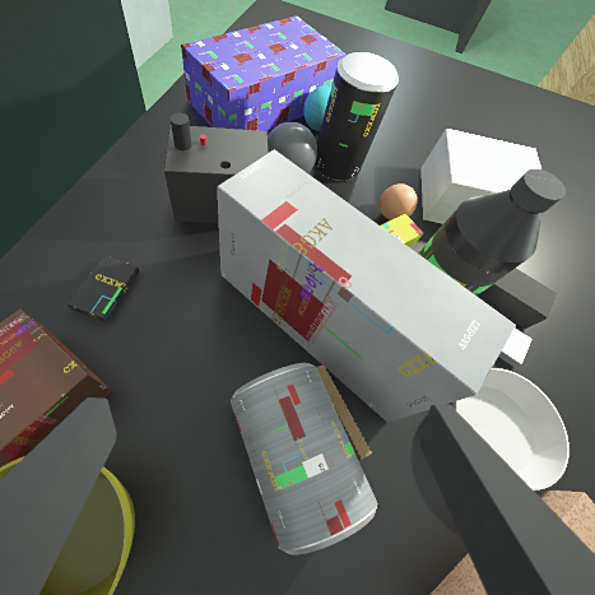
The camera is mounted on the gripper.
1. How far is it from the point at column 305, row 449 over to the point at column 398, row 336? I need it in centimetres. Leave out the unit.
9
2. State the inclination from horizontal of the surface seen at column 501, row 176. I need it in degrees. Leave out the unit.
0
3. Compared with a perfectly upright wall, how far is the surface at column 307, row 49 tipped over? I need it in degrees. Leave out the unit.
90
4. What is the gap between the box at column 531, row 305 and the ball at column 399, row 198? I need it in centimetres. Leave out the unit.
11
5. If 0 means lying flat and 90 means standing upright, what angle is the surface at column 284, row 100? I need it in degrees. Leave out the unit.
90
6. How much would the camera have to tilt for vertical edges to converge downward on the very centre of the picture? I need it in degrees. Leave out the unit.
30
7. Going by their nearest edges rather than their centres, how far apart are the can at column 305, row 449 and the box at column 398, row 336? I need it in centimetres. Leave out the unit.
2
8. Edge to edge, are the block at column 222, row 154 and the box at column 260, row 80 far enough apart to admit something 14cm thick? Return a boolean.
False
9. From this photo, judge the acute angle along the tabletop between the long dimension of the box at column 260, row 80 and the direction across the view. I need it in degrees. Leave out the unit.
39
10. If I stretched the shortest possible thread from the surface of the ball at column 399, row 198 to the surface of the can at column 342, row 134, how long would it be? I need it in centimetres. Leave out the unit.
5
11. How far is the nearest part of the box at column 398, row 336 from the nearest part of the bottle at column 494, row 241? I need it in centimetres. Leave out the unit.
5
